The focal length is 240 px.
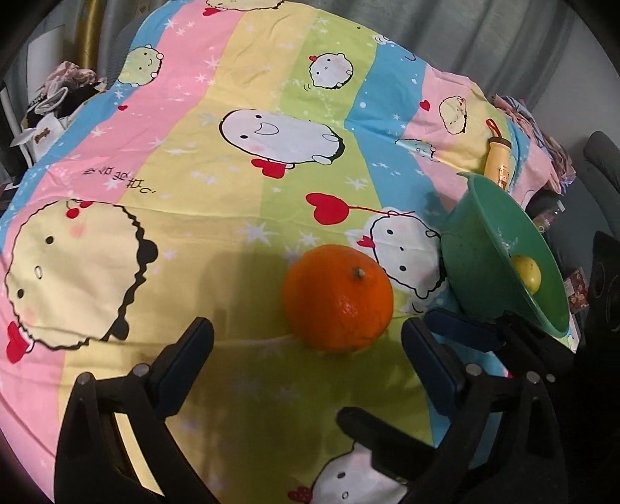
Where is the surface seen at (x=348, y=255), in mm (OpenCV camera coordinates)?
(20, 1, 128)

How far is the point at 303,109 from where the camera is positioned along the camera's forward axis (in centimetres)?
35.2

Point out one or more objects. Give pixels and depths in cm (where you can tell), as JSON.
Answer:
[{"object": "green plastic bowl", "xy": [473, 248], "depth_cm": 16.5}, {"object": "yellow-green fruit", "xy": [528, 271]}, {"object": "striped cartoon-print cloth", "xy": [217, 163], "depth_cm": 20.5}]

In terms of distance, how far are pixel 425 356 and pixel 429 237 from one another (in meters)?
0.186

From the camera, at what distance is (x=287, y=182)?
21.9cm

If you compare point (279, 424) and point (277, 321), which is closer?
point (279, 424)

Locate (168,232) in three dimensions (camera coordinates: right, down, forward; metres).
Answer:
(-0.102, -0.015, 0.147)

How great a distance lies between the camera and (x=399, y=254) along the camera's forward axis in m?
0.208

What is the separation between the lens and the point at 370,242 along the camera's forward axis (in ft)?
0.671

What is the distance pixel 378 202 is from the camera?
0.246 meters

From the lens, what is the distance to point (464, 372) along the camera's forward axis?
6.4 centimetres

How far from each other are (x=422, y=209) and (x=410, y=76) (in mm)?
305

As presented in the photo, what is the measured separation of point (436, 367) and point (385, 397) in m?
0.073

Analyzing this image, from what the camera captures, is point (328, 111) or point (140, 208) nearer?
point (140, 208)

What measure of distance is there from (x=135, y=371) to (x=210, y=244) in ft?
0.344

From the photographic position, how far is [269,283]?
15.1 centimetres

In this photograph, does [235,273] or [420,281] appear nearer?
[235,273]

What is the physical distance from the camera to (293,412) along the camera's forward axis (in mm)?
109
